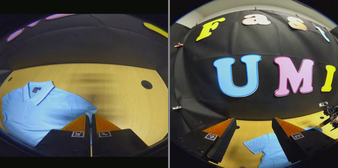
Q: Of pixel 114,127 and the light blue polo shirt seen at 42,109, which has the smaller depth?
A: pixel 114,127
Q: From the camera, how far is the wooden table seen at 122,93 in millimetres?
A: 228
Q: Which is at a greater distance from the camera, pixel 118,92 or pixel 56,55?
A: pixel 56,55
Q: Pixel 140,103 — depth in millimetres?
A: 188
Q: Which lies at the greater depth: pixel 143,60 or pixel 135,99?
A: pixel 143,60
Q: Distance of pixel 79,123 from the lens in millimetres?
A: 98
